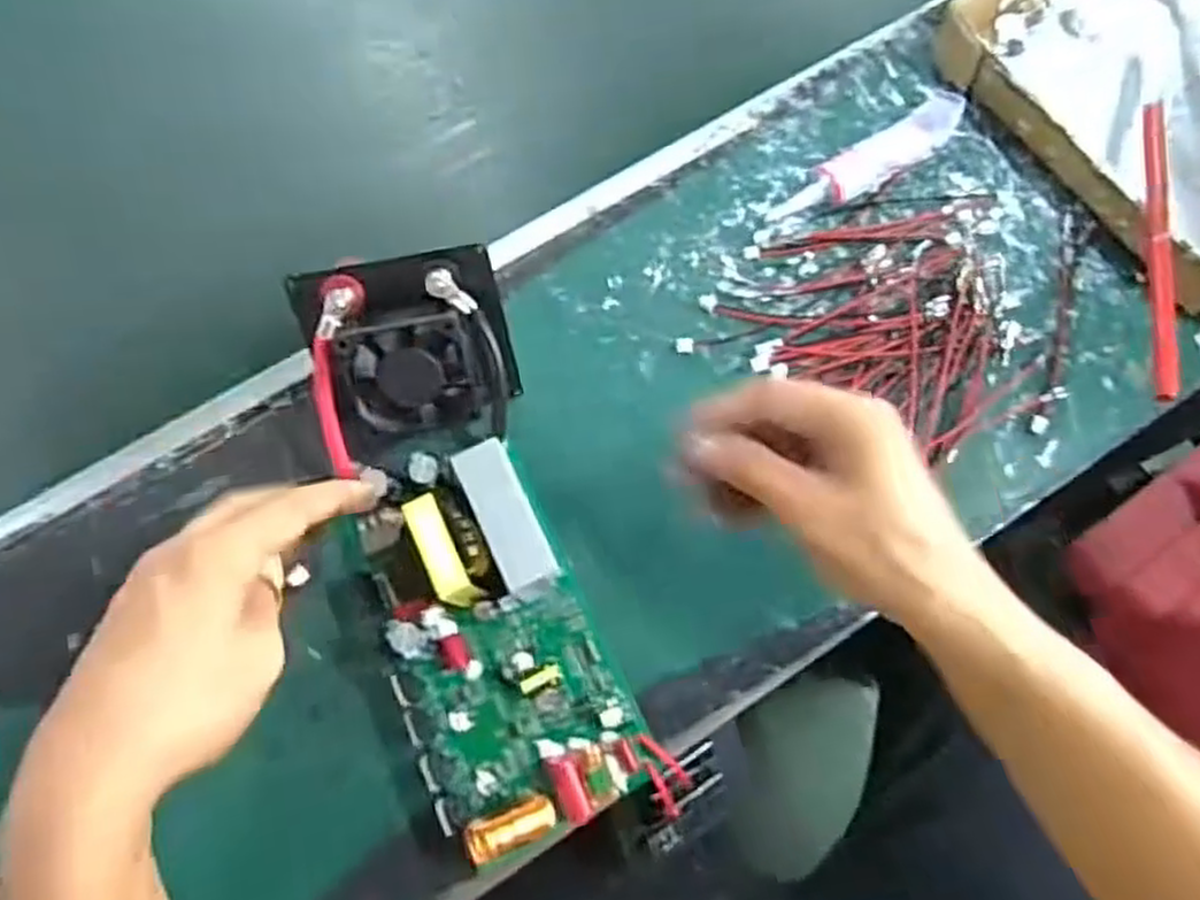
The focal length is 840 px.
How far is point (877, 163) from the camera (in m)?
0.475
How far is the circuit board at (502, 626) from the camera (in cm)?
38.9
